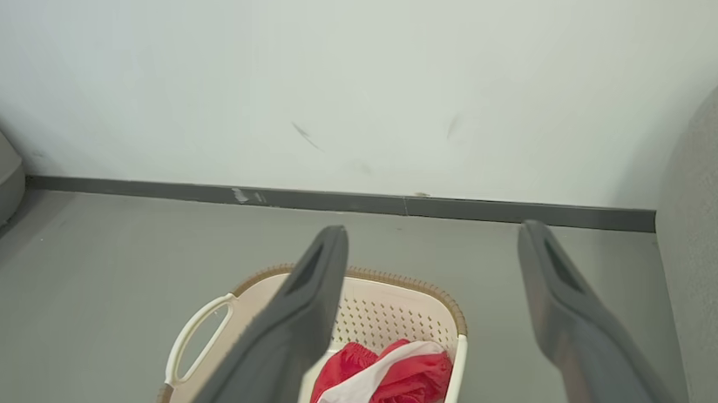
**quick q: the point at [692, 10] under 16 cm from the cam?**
no

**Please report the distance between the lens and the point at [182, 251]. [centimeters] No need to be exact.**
about 83 cm

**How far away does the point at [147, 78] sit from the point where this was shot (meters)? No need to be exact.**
about 0.75 m

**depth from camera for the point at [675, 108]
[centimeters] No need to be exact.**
about 46 cm

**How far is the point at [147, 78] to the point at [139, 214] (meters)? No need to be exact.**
about 0.33 m

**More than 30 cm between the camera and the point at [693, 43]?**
yes

